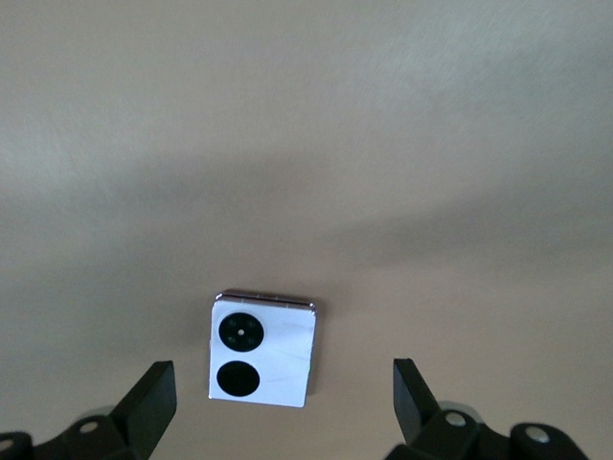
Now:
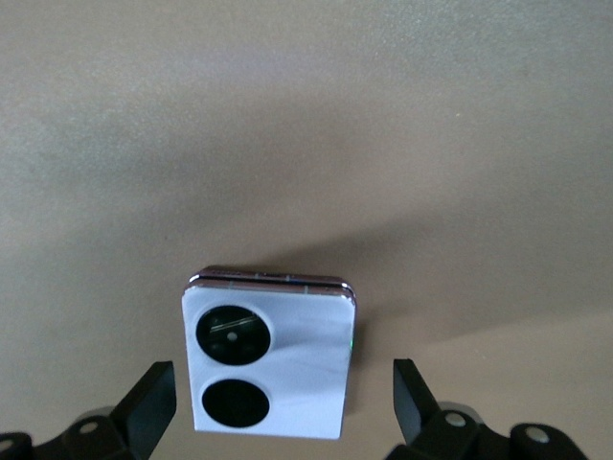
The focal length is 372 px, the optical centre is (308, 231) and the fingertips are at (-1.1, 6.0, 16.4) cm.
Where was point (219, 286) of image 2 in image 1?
[235, 300]
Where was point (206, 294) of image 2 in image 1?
[227, 305]
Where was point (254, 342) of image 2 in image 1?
[253, 337]
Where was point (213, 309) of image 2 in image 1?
[230, 314]
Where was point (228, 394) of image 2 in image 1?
[234, 371]
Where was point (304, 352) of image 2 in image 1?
[284, 344]
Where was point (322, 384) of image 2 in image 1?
[294, 367]
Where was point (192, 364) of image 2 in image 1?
[213, 350]
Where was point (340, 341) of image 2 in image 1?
[306, 339]
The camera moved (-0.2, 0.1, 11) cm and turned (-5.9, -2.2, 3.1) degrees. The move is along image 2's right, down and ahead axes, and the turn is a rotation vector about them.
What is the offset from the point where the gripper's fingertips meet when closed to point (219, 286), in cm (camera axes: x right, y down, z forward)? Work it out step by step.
Match in image 1: (235, 300)
Lens distortion: small
Without the rotation = (235, 300) rotated by (5.9, 2.2, -3.1) degrees = (253, 264)
Shift in x = 253 - 219 = 34 px
Pixels from centre = 253 - 308 = -55 px
Depth = (focal length × move right - pixels from centre × move ahead) / shift = (372 × (-0.2) - (-55) × 11) / 34 = (-74.4 - (-605)) / 34 = 530.6 / 34 = 15.6 cm
Right of the camera = (x - centre x) × depth / focal length = (219 - 308) × 15.6 / 372 = -3.7 cm
Down from the camera = (y - centre y) × depth / focal length = (286 - 231) × 15.6 / 372 = 2.3 cm
Offset = (right, down, depth) - fingertips = (-3.7, 2.3, 15.6) - (-1.1, 6.0, 16.4) = (-2.6, -3.7, -0.8) cm
Between the fingers? no
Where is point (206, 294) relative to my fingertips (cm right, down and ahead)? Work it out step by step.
Match in image 1: (227, 305)
Lens distortion: small
Without the rotation = (227, 305) rotated by (5.9, 2.2, -3.1) degrees = (246, 269)
Shift in x = 246 - 206 = 40 px
Pixels from centre = 246 - 308 = -62 px
Depth = (focal length × move right - pixels from centre × move ahead) / shift = (372 × (-0.2) - (-62) × 11) / 40 = (-74.4 - (-682)) / 40 = 607.6 / 40 = 15.2 cm
Right of the camera = (x - centre x) × depth / focal length = (206 - 308) × 15.2 / 372 = -4.2 cm
Down from the camera = (y - centre y) × depth / focal length = (294 - 231) × 15.2 / 372 = 2.6 cm
Offset = (right, down, depth) - fingertips = (-4.2, 2.6, 15.2) - (-1.1, 6.0, 16.4) = (-3.1, -3.4, -1.2) cm
Between the fingers? no
